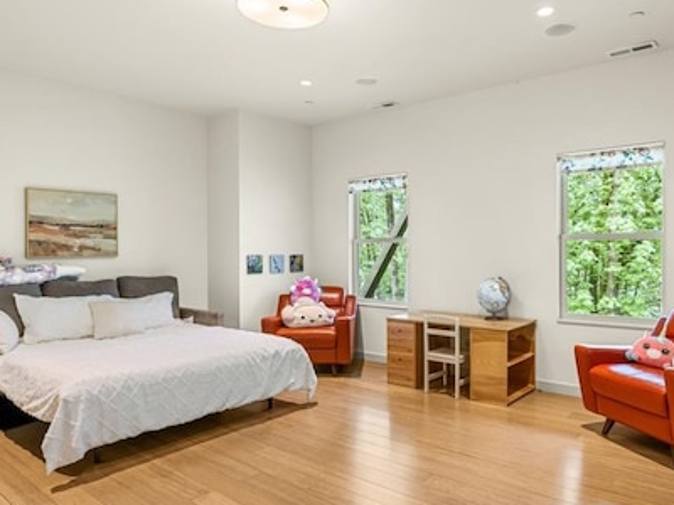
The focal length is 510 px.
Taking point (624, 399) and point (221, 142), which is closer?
point (624, 399)

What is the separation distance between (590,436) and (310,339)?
2832 mm

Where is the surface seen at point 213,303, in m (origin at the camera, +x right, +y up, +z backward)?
(-1.44, -0.61, -6.22)

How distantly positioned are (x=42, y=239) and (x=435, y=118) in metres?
3.99

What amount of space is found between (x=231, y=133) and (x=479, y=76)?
284cm

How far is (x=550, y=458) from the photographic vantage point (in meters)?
3.06

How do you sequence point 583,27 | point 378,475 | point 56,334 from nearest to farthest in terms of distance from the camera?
point 378,475 → point 583,27 → point 56,334

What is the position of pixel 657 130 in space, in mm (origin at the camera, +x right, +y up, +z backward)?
(2596, 987, -3883)

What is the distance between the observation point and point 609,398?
328 centimetres

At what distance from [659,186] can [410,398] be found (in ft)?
9.12

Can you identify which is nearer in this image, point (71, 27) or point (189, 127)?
point (71, 27)

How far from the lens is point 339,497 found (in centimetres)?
271

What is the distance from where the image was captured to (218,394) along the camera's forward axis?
3705 mm

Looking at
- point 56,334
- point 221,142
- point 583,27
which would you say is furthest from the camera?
point 221,142

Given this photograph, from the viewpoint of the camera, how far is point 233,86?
5.07 metres

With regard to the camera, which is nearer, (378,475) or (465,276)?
(378,475)

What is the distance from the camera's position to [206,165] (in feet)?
20.5

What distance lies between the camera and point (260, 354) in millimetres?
4010

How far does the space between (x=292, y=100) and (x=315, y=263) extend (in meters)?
2.09

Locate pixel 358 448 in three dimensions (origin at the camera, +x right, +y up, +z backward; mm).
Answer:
(151, -1303, -3370)

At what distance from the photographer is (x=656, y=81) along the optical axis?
3.88 metres

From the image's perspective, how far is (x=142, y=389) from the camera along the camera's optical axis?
333 centimetres

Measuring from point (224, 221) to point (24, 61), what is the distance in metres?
2.33
